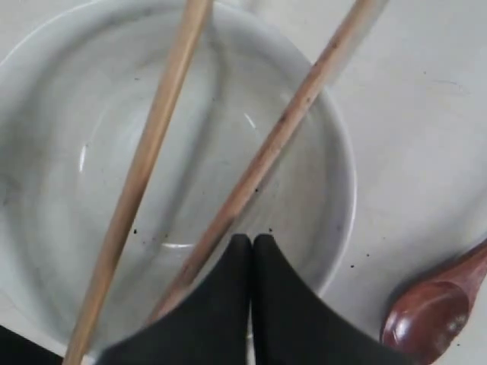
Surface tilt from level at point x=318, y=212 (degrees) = 70
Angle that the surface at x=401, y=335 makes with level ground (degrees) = 23
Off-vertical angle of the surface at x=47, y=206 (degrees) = 26
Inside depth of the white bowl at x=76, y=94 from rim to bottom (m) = 0.048
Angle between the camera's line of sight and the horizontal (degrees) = 77
